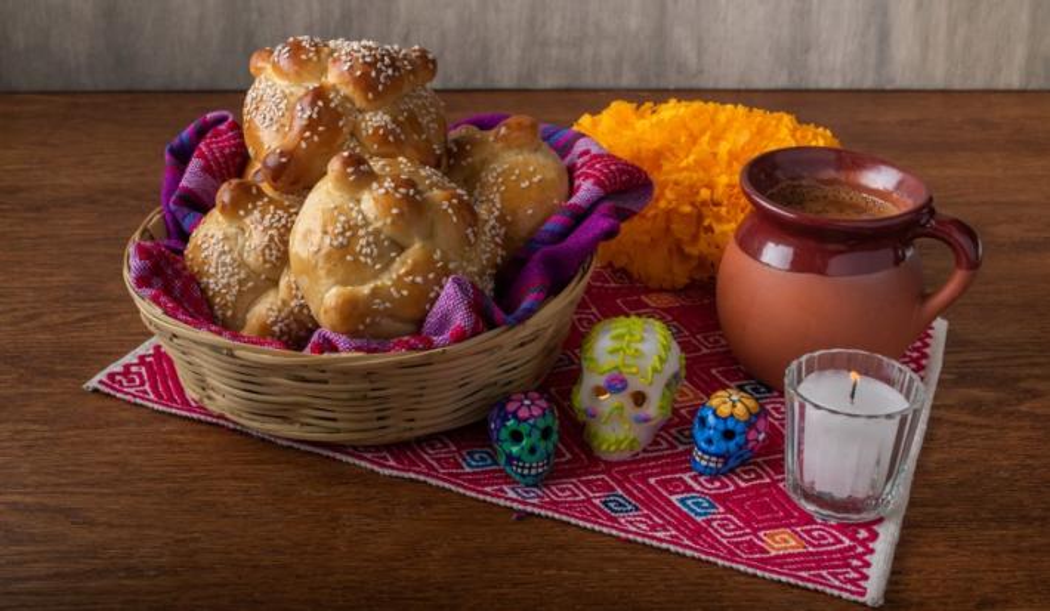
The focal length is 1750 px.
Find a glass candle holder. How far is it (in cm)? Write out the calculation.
Location: (849, 432)
Endpoints: (839, 521), (858, 351)
Size in the image = √((858 − 839)² + (521 − 351)²) = 171 px
Actual size ≈ 6.8 cm
Depth = focal length × actual size / size in the image = 1750 × 6.8 / 171 = 69.6 cm
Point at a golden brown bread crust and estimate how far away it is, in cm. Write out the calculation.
Location: (339, 107)
Endpoints: (244, 116), (437, 98)
Size in the image = √((437 − 244)² + (116 − 98)²) = 194 px
Actual size ≈ 8.7 cm
Depth = focal length × actual size / size in the image = 1750 × 8.7 / 194 = 78.5 cm
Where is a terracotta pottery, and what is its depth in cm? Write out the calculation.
Location: (833, 265)
Endpoints: (717, 304), (960, 221)
Size in the image = √((960 − 717)² + (304 − 221)²) = 257 px
Actual size ≈ 11.1 cm
Depth = focal length × actual size / size in the image = 1750 × 11.1 / 257 = 75.6 cm
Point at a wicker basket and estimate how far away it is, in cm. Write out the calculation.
Location: (360, 375)
Endpoints: (178, 370), (542, 375)
Size in the image = √((542 − 178)² + (375 − 370)²) = 364 px
Actual size ≈ 15.2 cm
Depth = focal length × actual size / size in the image = 1750 × 15.2 / 364 = 73.1 cm
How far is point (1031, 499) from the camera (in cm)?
71.2
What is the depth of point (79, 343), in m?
0.820
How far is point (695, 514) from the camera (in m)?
0.703
